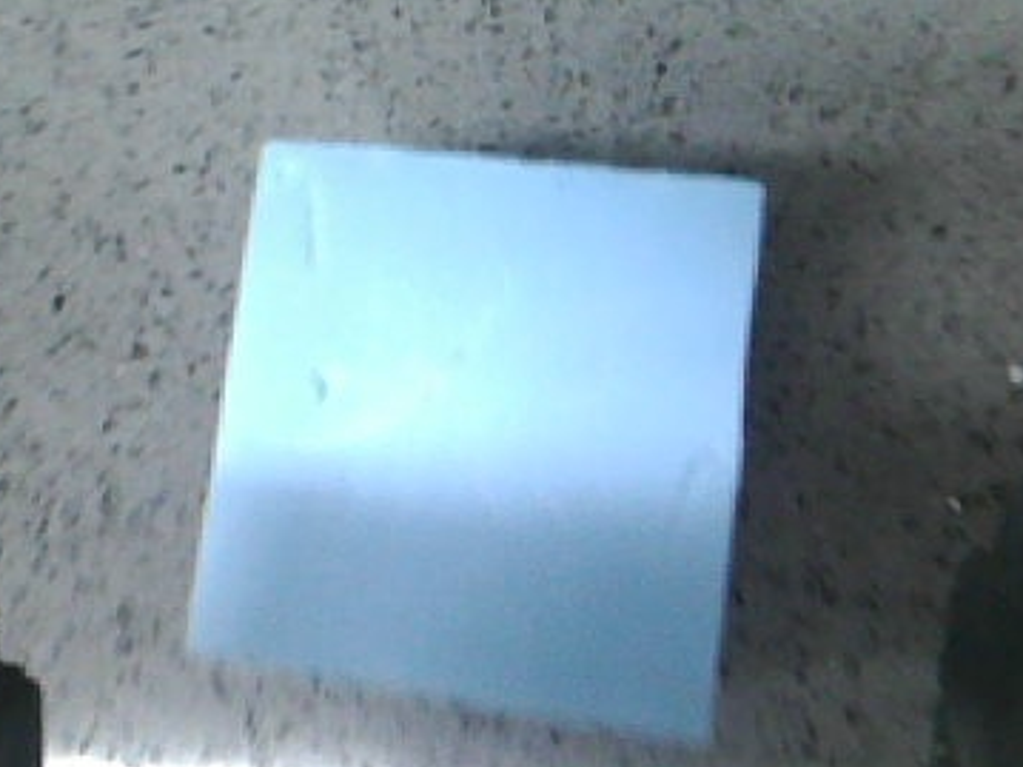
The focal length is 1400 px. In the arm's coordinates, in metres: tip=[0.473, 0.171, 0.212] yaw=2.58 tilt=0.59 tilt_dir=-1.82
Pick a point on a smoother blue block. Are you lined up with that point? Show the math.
Smoother blue block: at (480, 426)
Where the gripper would land: (552, 662)
Gap right in the image ≈ -0.007 m
Gap up in the image ≈ 0.026 m
Image right, in the arm's axes = (cos(yaw), sin(yaw)) = (cos(2.58), sin(2.58)) = (-0.846, 0.533)
Image up, in the arm's axes = (-sin(yaw), cos(yaw)) = (-0.533, -0.846)
Move = gap right · image right + gap up · image up = -0.007 · (-0.846, 0.533) + 0.026 · (-0.533, -0.846) = (-0.008, -0.026) m
Target = tip + move = (0.473, 0.171) + (-0.008, -0.026) = (0.465, 0.145) m
Length of the move = √((-0.008)² + (-0.026)²) = 0.027 m
Lined up (within 0.02 m)? 0.027 ≥ 0.02, so no
